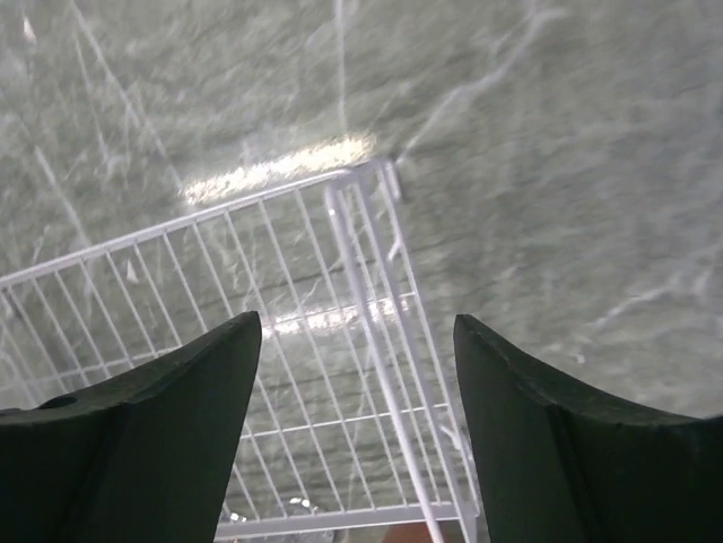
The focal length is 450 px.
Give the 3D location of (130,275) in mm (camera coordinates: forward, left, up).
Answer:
(378, 205, -5)

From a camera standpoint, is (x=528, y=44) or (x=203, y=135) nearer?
(x=528, y=44)

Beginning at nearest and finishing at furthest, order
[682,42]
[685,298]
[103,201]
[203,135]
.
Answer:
[682,42]
[685,298]
[203,135]
[103,201]

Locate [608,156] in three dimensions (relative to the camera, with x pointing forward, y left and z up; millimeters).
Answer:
(277, -150, 71)

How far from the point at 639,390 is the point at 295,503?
1.036ft

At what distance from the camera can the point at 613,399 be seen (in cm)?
8.2

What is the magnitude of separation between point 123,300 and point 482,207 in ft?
1.028

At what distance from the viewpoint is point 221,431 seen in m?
0.110

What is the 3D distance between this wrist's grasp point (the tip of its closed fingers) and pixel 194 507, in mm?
72

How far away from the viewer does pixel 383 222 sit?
32.0 cm

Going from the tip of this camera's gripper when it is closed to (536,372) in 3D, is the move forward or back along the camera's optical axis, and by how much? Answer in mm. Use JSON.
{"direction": "back", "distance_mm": 55}

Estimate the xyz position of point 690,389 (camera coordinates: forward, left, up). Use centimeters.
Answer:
(31.1, -22.7, -8.5)

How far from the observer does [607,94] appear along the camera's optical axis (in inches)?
10.51

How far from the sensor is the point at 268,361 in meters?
0.376

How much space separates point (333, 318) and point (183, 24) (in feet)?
0.774

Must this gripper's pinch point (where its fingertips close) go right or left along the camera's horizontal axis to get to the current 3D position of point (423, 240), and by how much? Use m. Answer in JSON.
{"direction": "right", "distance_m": 0.043}

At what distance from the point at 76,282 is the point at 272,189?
0.214 metres

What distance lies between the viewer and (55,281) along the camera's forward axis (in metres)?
0.397

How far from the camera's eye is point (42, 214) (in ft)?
1.238

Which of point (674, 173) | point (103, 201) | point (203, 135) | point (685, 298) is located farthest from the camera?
point (103, 201)

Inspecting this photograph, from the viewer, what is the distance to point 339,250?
333 mm

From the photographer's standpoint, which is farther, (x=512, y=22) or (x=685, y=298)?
(x=685, y=298)

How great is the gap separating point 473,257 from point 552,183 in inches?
2.78

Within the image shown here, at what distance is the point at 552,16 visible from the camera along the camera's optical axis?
260mm

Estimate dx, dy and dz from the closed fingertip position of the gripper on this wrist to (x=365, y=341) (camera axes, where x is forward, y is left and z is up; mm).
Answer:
(202, -2, -38)

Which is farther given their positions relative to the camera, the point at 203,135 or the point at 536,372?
the point at 203,135

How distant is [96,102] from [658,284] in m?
0.427
